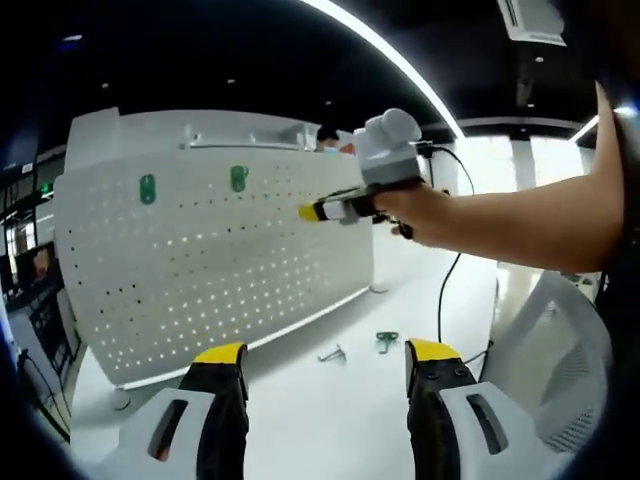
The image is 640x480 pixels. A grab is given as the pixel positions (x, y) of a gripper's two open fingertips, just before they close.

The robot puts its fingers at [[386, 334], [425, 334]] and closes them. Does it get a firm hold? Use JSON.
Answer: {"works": false, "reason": "slips"}

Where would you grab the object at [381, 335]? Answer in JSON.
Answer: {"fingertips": [[366, 338], [407, 337]]}

